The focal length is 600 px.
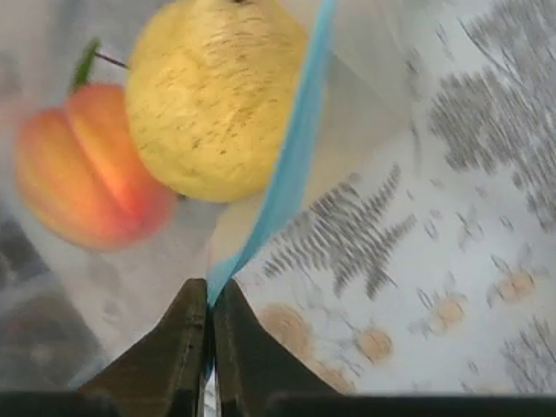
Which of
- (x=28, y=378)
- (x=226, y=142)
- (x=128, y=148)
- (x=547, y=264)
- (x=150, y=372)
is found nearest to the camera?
(x=150, y=372)

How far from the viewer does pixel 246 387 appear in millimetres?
81

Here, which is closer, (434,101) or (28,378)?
(434,101)

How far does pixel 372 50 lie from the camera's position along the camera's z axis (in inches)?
12.44

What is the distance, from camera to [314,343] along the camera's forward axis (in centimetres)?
34.0

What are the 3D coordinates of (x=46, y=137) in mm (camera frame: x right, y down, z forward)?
(-95, -29, 238)

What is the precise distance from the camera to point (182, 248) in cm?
38.7

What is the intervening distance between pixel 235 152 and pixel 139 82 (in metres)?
0.043

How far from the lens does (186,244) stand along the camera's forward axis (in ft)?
1.264

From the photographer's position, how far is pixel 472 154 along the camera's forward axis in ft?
0.990

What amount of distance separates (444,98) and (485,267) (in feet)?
0.281

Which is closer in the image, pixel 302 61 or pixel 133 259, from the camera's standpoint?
pixel 302 61

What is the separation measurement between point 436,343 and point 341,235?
0.074 metres

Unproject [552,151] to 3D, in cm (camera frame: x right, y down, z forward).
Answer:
(12.4, -2.6, 28.6)

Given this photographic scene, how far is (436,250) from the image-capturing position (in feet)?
1.016

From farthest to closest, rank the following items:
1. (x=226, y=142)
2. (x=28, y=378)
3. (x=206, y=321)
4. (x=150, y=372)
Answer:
(x=28, y=378), (x=226, y=142), (x=206, y=321), (x=150, y=372)

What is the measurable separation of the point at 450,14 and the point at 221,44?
15.5 cm

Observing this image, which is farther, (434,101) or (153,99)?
(434,101)

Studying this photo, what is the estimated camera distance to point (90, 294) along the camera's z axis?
0.424 metres

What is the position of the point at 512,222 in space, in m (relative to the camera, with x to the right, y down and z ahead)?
(0.110, 0.007, 0.293)

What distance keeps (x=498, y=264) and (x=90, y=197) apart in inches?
7.58

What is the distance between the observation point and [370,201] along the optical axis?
1.070 ft
